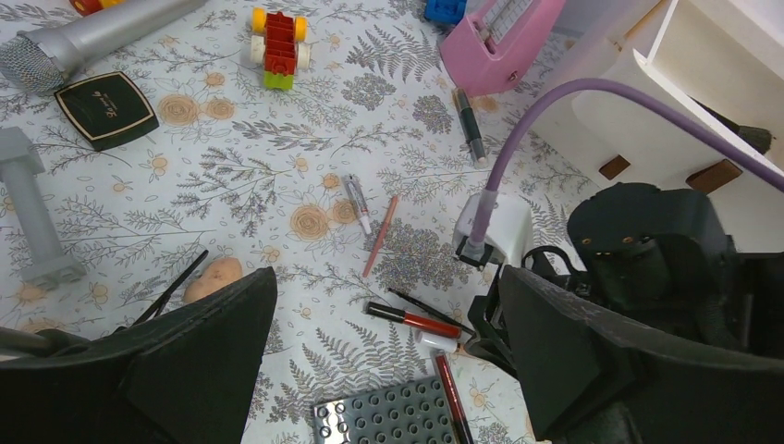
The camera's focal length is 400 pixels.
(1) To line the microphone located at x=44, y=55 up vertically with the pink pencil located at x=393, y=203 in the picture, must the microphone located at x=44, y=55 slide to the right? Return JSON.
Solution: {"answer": "yes"}
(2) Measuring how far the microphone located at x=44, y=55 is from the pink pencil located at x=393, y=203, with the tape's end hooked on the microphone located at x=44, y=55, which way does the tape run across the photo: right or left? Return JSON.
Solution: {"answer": "right"}
